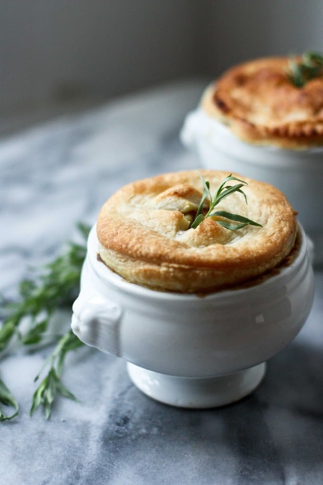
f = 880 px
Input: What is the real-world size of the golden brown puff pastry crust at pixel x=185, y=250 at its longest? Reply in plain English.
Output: Looks like 10.2 cm.
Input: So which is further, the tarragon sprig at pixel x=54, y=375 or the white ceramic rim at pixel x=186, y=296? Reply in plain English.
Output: Farther: the tarragon sprig
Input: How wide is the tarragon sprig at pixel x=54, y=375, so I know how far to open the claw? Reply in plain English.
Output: About 2.7 cm, judging by the image.
